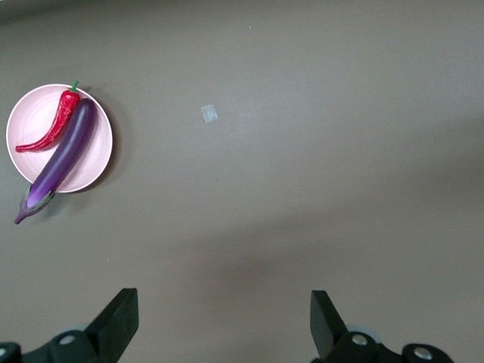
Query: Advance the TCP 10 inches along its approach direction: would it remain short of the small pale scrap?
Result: yes
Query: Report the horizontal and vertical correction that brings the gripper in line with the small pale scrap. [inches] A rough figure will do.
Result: left: 2 inches, then up: 6 inches
